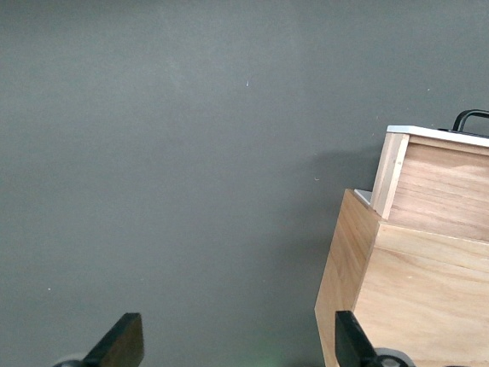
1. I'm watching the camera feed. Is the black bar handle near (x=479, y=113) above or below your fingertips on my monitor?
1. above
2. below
1.
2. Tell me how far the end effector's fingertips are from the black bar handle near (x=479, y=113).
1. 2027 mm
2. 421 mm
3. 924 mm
2.
